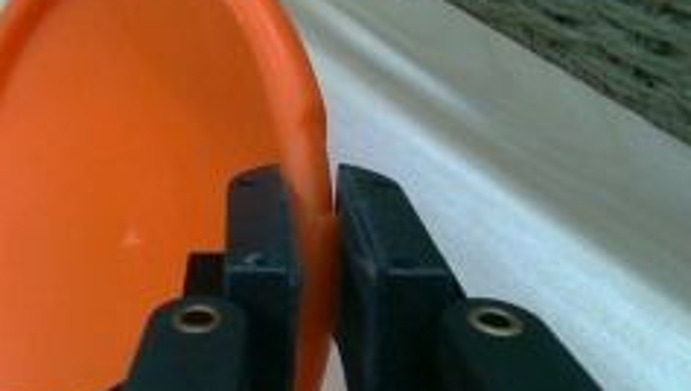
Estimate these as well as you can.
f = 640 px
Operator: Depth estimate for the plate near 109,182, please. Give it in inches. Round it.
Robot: 7 in
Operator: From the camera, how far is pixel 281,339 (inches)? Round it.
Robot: 3 in
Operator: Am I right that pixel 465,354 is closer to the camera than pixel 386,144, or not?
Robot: Yes
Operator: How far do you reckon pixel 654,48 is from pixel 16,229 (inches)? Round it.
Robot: 7 in
